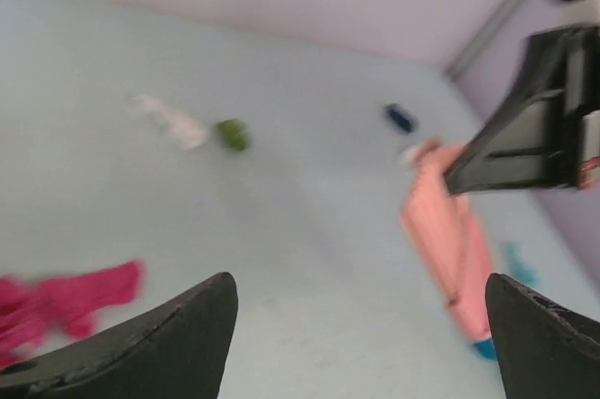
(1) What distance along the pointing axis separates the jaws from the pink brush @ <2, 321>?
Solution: 0.055 meters in the pointing direction.
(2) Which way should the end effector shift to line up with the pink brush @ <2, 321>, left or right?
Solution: From what I can see, left.
